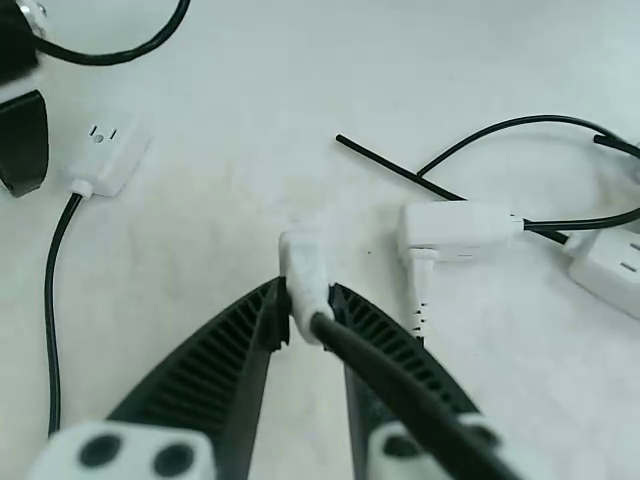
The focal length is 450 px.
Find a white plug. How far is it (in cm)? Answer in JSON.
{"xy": [303, 273], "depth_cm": 13.6}
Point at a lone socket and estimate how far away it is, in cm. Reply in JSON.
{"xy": [105, 156], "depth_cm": 25.9}
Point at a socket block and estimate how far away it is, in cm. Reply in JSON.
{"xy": [611, 269], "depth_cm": 20.2}
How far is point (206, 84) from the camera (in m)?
0.306
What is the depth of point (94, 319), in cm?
22.5
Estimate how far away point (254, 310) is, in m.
0.125
